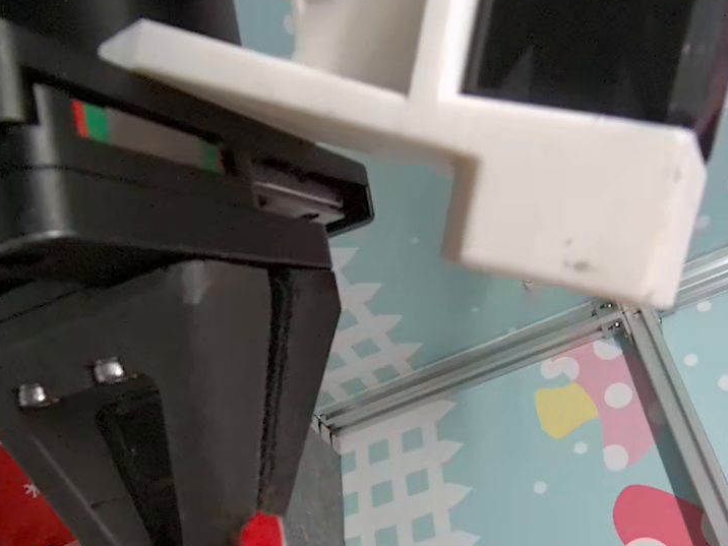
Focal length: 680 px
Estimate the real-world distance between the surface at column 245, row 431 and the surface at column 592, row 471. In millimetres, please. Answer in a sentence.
Taking depth into account, the surface at column 245, row 431 and the surface at column 592, row 471 are 724 mm apart.
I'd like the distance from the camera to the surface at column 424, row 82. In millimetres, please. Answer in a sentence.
The surface at column 424, row 82 sits 100 mm from the camera.
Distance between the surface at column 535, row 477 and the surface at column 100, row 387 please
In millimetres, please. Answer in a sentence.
The Euclidean distance from the surface at column 535, row 477 to the surface at column 100, row 387 measures 733 mm.
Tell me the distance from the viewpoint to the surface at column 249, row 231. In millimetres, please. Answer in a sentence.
The camera is separated from the surface at column 249, row 231 by 136 mm.
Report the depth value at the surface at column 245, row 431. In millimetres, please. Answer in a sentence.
From the lens, the surface at column 245, row 431 is about 129 mm away.
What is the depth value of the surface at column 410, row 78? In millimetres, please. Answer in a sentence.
The distance between the lens and the surface at column 410, row 78 is 111 mm.
